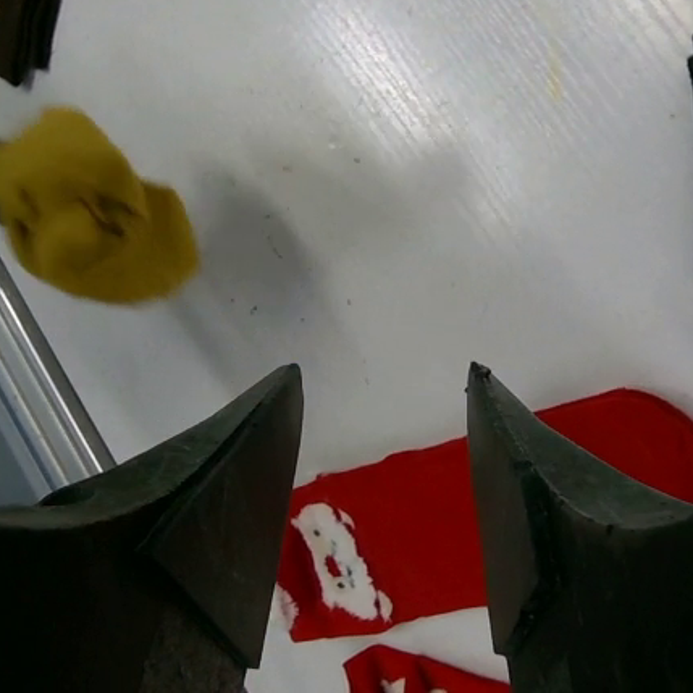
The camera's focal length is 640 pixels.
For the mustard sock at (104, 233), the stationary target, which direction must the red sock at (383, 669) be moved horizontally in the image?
left
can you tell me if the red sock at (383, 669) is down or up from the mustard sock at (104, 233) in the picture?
down
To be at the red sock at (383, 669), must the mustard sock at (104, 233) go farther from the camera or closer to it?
farther
